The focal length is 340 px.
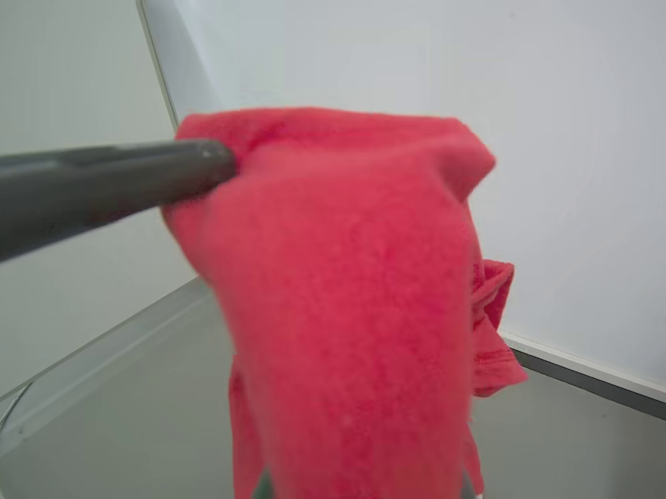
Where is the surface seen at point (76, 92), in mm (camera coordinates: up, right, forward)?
(253, -414, 597)

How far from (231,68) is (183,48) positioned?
129mm

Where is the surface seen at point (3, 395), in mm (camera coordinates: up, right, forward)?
(-243, -550, 578)

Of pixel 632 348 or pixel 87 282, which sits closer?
pixel 632 348

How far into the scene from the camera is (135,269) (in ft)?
2.345

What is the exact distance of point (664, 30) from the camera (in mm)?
288

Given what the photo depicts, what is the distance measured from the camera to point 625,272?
0.383 m

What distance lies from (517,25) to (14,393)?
93.0 cm

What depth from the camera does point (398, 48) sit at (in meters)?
0.459

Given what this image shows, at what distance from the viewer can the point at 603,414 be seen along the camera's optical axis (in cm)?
40.9

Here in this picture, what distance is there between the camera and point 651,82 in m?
0.308

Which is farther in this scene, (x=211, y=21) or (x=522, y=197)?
(x=211, y=21)

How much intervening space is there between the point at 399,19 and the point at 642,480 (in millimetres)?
647

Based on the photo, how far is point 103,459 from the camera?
48.9 cm

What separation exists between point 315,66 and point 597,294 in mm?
532

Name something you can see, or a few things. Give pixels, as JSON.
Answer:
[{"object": "cloth", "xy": [345, 291]}]

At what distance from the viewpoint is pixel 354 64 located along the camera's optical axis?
1.658ft
